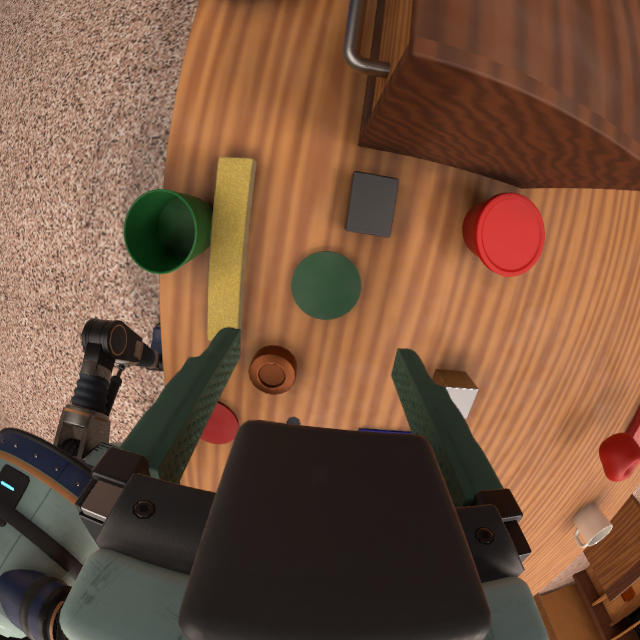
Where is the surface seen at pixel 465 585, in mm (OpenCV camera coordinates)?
(15, 28, 23)

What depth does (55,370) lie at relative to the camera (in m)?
1.307

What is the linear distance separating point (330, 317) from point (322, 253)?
71 mm

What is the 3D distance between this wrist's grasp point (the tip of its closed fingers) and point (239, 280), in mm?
191

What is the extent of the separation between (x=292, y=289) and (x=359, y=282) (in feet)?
0.237

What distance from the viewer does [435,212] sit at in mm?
324

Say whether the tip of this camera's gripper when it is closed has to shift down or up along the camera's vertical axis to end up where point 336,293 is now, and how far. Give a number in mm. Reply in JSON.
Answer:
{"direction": "up", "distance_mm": 46}

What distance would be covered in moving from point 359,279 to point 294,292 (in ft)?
0.234

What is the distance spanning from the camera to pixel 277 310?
14.31 inches

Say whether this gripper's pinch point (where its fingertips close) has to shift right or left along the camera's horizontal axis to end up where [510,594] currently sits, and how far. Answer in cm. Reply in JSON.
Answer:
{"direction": "right", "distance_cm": 3.5}

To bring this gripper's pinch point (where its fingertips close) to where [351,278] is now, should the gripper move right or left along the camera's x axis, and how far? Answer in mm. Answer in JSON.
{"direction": "right", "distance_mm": 35}

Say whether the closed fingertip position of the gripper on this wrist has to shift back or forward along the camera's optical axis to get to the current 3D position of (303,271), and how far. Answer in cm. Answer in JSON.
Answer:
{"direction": "forward", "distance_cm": 17.3}

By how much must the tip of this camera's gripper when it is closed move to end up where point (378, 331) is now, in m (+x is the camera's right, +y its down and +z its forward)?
(0.068, -0.004, 0.203)

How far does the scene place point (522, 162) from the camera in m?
0.205

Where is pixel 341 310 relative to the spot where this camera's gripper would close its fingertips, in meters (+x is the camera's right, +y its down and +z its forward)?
(0.025, -0.028, 0.187)

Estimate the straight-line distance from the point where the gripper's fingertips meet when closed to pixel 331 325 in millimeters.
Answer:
202

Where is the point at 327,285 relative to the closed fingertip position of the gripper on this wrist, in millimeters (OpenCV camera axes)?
(9, -54, 178)

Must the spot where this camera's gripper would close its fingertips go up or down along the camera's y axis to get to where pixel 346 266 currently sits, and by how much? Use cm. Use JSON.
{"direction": "up", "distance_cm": 7.4}

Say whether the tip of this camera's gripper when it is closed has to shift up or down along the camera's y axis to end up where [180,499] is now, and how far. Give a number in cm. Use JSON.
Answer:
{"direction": "down", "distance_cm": 1.8}

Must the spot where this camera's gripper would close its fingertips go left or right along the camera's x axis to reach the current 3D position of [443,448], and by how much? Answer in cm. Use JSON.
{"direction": "right", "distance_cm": 4.1}
